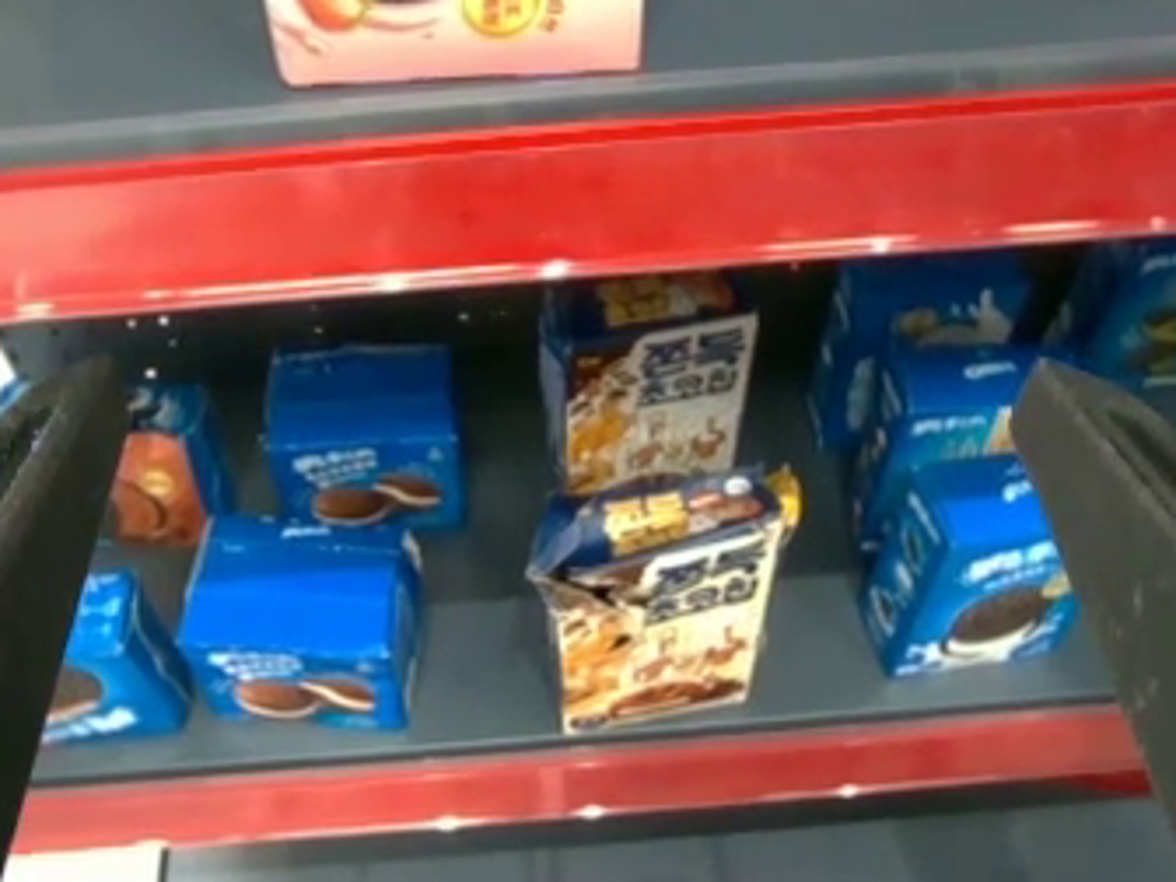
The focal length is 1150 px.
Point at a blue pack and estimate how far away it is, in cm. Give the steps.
Location: (306, 600)
Opposite edges: (292, 718), (309, 527)
Span in the image = sqrt((309 - 292)^2 + (718 - 527)^2) = 192 px
True span ≈ 10.3 cm
Distance = focal length * true span / span in the image = 1150 * 10.3 / 192 = 61.7 cm
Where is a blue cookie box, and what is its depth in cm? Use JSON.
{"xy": [964, 554], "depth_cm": 53.4}
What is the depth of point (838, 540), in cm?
66.5
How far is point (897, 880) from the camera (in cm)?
94.7
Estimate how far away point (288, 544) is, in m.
0.58
